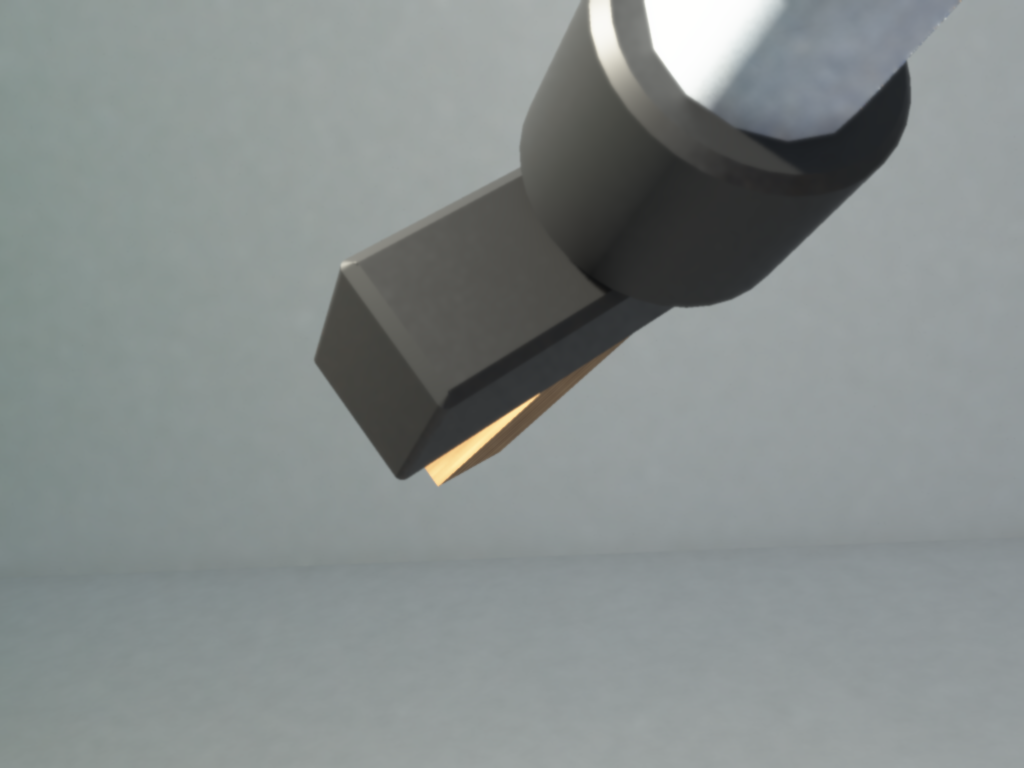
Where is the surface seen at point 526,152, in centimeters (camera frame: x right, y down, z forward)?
(0.3, -5.2, 26.1)

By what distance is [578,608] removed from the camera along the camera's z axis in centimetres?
286.3

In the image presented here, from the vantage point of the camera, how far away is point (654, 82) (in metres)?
0.22

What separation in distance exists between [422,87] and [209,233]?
0.71m

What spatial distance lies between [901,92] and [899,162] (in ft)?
8.91

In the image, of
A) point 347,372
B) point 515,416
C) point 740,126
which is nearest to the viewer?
point 740,126

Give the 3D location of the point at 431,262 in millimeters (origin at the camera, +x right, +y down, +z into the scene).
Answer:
(-18, -27, 253)

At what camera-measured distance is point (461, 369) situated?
0.24m

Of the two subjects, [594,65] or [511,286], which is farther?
[511,286]

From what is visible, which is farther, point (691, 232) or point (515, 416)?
point (515, 416)

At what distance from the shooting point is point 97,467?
3.35 metres

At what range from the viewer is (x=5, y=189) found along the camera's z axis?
3.15m

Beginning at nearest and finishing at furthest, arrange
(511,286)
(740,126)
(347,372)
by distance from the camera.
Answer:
(740,126), (511,286), (347,372)

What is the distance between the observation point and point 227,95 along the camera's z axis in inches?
117.52

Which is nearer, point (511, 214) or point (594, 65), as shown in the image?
point (594, 65)

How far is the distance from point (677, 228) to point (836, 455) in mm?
2879

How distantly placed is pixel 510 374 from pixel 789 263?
272.5 centimetres

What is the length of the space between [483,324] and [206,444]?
3.15m

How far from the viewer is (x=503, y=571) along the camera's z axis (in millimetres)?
3129

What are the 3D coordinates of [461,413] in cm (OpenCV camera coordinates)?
(-1.1, 0.7, 25.9)

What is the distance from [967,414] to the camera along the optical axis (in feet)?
9.53

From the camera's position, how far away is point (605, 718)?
2.37 m

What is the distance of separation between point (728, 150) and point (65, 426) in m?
3.39
